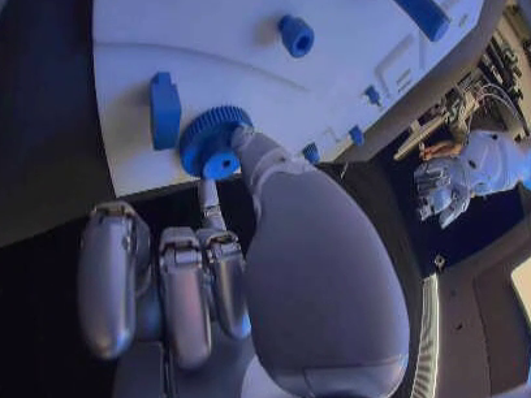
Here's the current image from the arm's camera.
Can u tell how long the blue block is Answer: ~3.0 centimetres
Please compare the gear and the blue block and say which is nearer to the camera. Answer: The blue block
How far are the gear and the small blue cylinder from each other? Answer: ~7.8 centimetres
